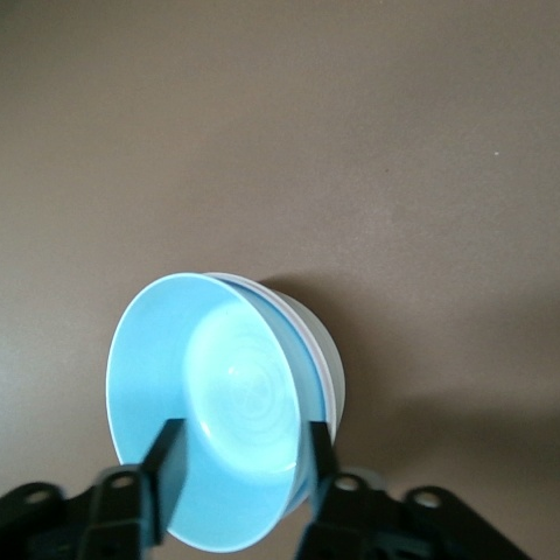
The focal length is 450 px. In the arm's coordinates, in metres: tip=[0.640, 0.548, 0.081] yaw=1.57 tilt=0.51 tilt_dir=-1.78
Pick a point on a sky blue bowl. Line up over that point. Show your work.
Sky blue bowl: pixel (203, 352)
Spot straight below the gripper: (334, 391)
Error right in the image ≈ -0.066 m
Error up in the image ≈ 0.020 m
Image right, in the arm's axes = (cos(yaw), sin(yaw)) = (cos(1.57), sin(1.57)) = (0.001, 1.000)
Image up, in the arm's axes = (-sin(yaw), cos(yaw)) = (-1.000, 0.001)
Move = error right × image right + error up × image up = -0.066 × (0.001, 1.000) + 0.020 × (-1.000, 0.001) = (-0.020, -0.066) m
New position = tip + move = (0.640, 0.548) + (-0.020, -0.066) = (0.620, 0.482) m
Distance to move = √((-0.020)² + (-0.066)²) = 0.069 m
Lined up to begin with (within 0.02 m)? 0.069 ≥ 0.02, so no
